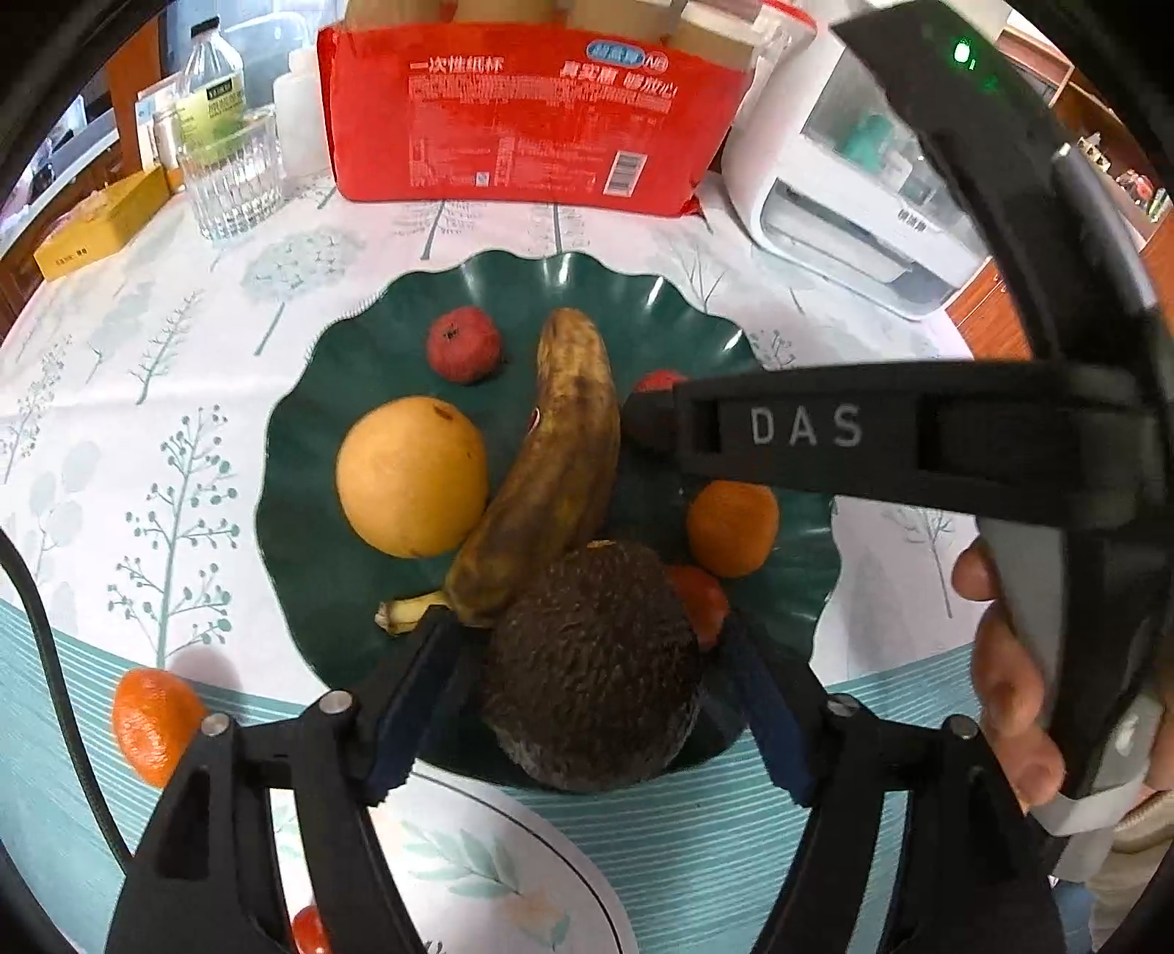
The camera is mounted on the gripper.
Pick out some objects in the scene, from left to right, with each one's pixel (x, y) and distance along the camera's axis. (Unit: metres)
dark green scalloped plate: [329, 585]; 0.136 m
yellow round pear: [412, 480]; 0.126 m
brown banana: [555, 497]; 0.141 m
red cherry tomato: [706, 604]; 0.149 m

